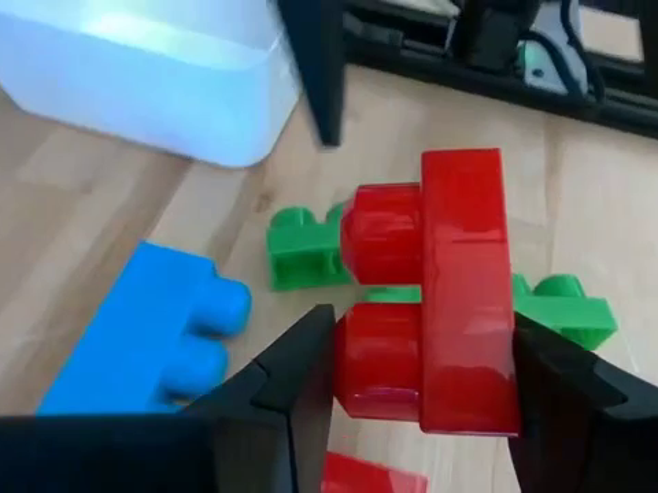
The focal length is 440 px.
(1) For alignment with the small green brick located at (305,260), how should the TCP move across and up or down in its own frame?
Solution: 0.043 m to the left, 0.031 m down
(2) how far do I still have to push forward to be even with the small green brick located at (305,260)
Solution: 0.116 m
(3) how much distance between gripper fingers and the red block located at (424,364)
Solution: 0.023 m
